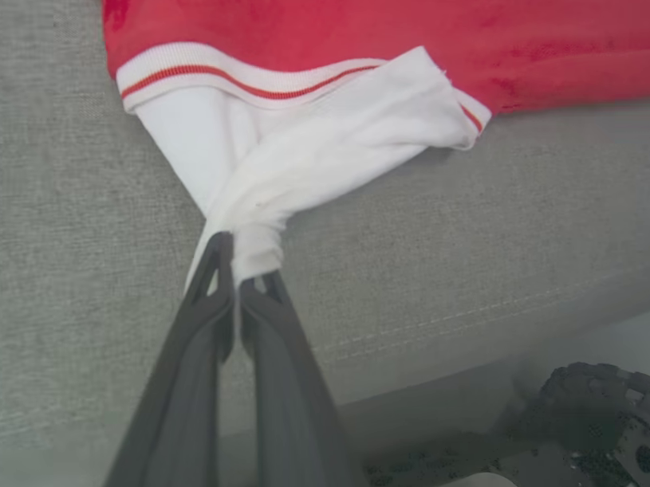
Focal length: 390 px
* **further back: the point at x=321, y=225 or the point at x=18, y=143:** The point at x=321, y=225
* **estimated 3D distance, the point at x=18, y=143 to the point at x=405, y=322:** 188 millimeters
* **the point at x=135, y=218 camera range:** 145 millimeters
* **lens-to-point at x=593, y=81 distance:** 230 millimeters
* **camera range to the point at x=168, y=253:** 150 millimeters
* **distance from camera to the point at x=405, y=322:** 201 millimeters
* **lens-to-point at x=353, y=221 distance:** 187 millimeters
